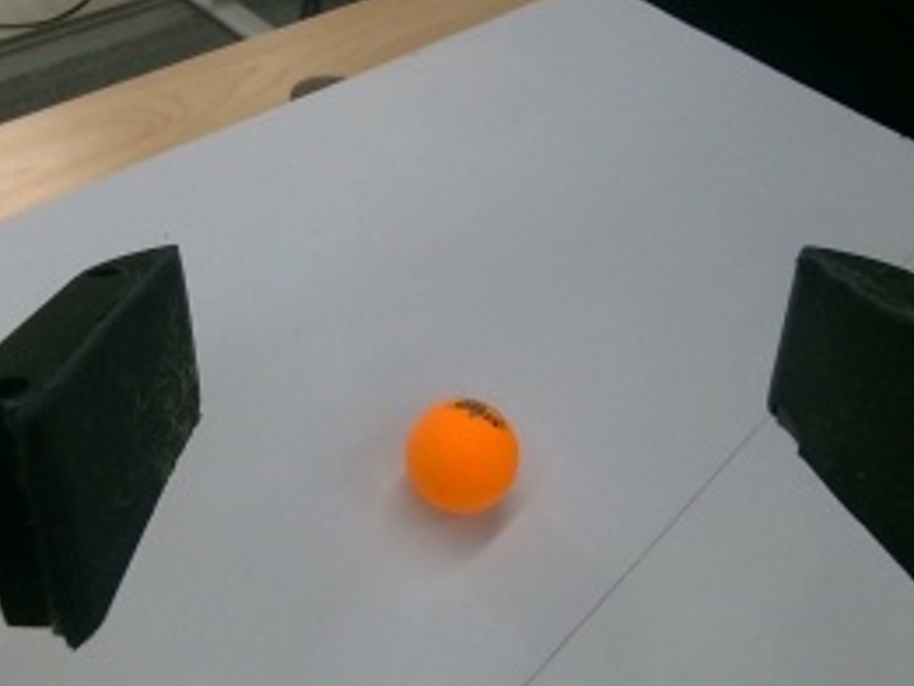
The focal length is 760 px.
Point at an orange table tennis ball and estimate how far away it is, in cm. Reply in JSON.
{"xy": [460, 442], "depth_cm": 25.4}
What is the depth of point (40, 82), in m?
1.570
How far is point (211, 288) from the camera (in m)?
0.334
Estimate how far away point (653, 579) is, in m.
0.269
